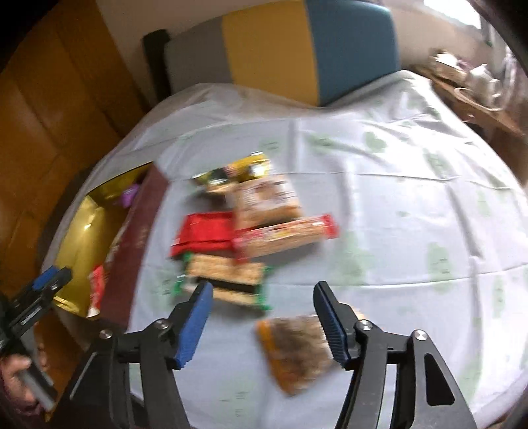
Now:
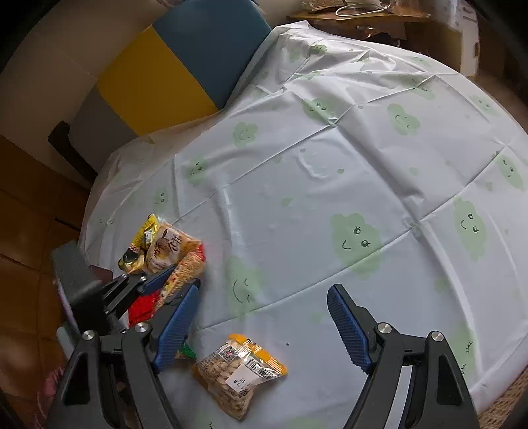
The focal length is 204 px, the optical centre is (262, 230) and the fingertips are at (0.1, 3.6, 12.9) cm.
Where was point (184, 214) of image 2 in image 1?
[299, 172]
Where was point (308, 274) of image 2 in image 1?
[407, 274]
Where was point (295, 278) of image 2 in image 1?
[397, 273]
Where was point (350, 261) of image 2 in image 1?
[434, 279]
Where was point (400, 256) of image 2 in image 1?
[461, 291]
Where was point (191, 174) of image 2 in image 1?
[314, 144]
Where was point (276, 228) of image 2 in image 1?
[391, 229]
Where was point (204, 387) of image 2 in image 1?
[266, 348]
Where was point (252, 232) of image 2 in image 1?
[371, 221]
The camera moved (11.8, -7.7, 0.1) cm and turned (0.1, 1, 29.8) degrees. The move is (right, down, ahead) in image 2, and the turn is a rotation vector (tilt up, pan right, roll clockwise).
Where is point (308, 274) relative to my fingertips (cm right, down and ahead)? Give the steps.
Same point in image 1: (407, 274)
Lens distortion: too large to triangulate
Depth ≈ 18.3 cm
Right of the camera ≈ 4.3 cm
Down from the camera ≈ 4.0 cm
Offset = (right, down, depth) - fingertips = (4.3, 4.0, 18.3) - (0.1, 3.6, 12.9) = (4.2, 0.4, 5.4) cm
If I closed now, would that point be between the fingertips? no
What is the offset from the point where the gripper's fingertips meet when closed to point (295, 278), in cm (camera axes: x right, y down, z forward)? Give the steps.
Same point in image 1: (397, 273)
Lens distortion: too large to triangulate
Depth ≈ 18.6 cm
Right of the camera ≈ 3.1 cm
Down from the camera ≈ 4.5 cm
Offset = (right, down, depth) - fingertips = (3.1, 4.5, 18.6) - (0.1, 3.6, 12.9) = (3.0, 0.9, 5.7) cm
If I closed now, would that point be between the fingertips? no
